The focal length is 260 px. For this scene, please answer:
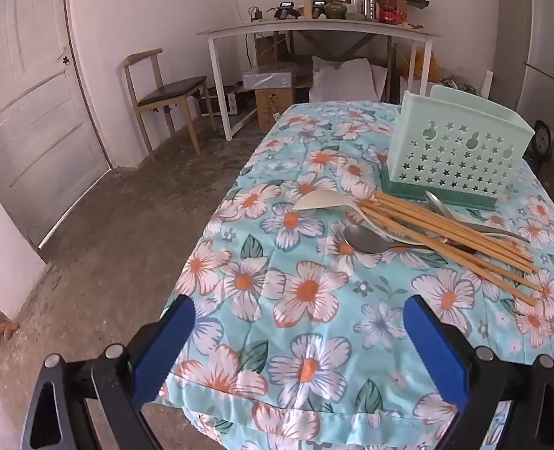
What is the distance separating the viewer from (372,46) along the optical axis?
160.4 cm

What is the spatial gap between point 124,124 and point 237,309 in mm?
1608

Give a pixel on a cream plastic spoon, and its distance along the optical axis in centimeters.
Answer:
(321, 200), 25.8 centimeters

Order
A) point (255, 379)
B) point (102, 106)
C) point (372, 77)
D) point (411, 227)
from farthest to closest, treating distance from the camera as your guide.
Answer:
point (372, 77)
point (102, 106)
point (411, 227)
point (255, 379)

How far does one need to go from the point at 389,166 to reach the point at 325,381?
10.21 inches

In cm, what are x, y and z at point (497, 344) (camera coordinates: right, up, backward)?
(19.5, -10.8, -14.7)

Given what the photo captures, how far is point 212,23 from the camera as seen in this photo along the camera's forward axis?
168.4 centimetres

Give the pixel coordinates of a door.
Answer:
(24, 106)

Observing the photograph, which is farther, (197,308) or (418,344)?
(197,308)

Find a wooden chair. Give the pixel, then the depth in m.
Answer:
(162, 94), 1.244 m

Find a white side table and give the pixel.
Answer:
[317, 25]

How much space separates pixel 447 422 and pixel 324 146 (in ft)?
1.243

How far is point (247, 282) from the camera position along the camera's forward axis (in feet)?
0.751

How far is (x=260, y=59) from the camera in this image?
166.4 centimetres

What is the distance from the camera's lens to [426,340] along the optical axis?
7.6cm

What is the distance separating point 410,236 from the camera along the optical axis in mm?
236

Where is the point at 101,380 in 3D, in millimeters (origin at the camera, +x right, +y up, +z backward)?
(-52, -44, -51)

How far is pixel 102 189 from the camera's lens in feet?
4.346

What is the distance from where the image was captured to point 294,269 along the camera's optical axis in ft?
0.767

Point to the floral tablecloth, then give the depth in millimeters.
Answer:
(317, 344), 182 millimeters

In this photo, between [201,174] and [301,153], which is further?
[201,174]

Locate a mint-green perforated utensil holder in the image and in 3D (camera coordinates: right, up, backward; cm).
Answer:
[455,152], at (20.3, 8.5, -23.5)

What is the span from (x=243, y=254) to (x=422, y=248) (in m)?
0.183
